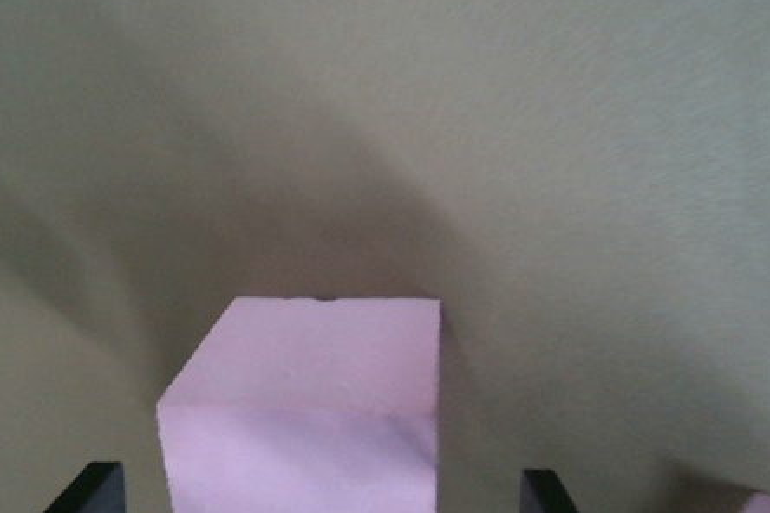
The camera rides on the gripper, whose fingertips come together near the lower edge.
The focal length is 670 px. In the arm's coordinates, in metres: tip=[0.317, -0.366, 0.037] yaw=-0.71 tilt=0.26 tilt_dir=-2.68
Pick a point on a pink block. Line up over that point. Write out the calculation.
Pink block: pixel (297, 422)
Where the gripper would land: (323, 502)
Offset right in the picture ≈ -0.003 m
Offset up in the picture ≈ 0.031 m
Picture right, in the arm's axes = (cos(yaw), sin(yaw)) = (cos(-0.71), sin(-0.71)) = (0.758, -0.652)
Picture up, in the arm's axes = (-sin(yaw), cos(yaw)) = (0.652, 0.758)
Move = offset right × picture right + offset up × picture up = -0.003 × (0.758, -0.652) + 0.031 × (0.652, 0.758) = (0.018, 0.025) m
Goal = tip + move = (0.317, -0.366) + (0.018, 0.025) = (0.335, -0.341) m
Length of the move = √(0.018² + 0.025²) = 0.031 m
Lined up to begin with (within 0.02 m)? 0.031 ≥ 0.02, so no
